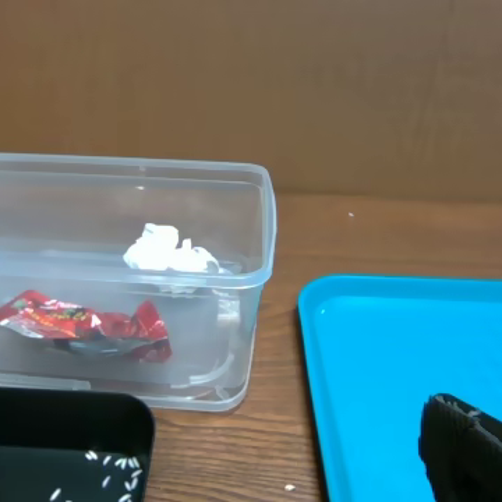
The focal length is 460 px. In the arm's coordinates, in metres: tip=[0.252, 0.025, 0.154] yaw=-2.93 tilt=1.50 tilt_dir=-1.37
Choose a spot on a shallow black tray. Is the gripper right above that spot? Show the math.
Shallow black tray: at (56, 424)
Going straight down, the gripper lands: below the picture
Error right in the picture: about -0.084 m
Error up in the picture: about 0.111 m
Picture right, in the arm's axes = (cos(yaw), sin(yaw)) = (cos(-2.93), sin(-2.93)) = (-0.978, -0.210)
Picture up, in the arm's axes = (-sin(yaw), cos(yaw)) = (0.210, -0.978)
Move = error right * picture right + error up * picture up = -0.084 * (-0.978, -0.210) + 0.111 * (0.210, -0.978) = (0.105, -0.091) m
Target = tip + move = (0.252, 0.025) + (0.105, -0.091) = (0.357, -0.066) m
Distance to move = sqrt(0.105^2 + (-0.091)^2) = 0.139 m
Lined up (within 0.02 m)? 0.139 >= 0.02, so no
